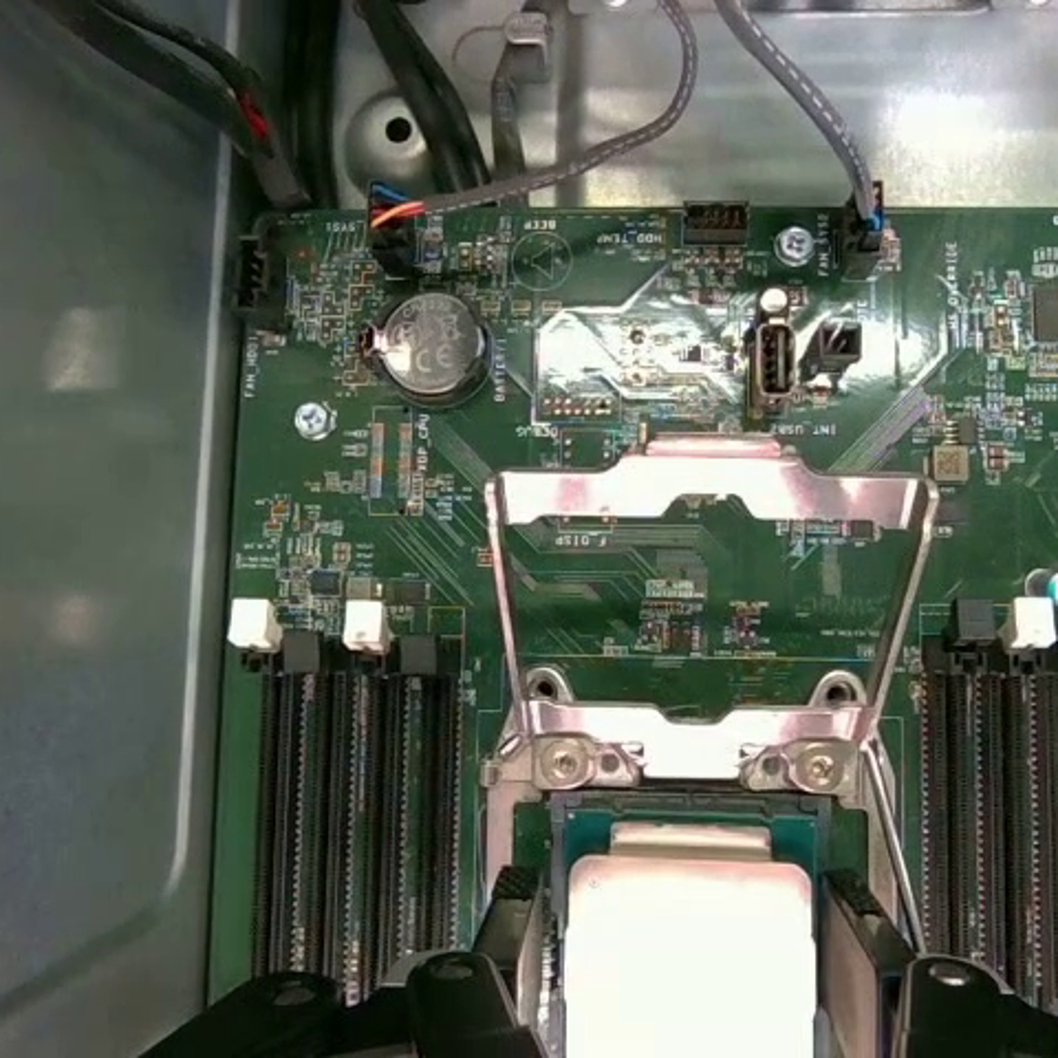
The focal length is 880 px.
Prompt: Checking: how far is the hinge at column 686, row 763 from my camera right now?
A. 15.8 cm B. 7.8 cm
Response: A

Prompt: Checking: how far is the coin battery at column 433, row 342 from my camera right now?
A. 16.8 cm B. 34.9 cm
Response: A

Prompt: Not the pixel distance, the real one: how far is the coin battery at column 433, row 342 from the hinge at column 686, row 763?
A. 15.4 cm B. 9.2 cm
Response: B

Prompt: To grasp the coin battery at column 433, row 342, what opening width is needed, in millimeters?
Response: 23 mm

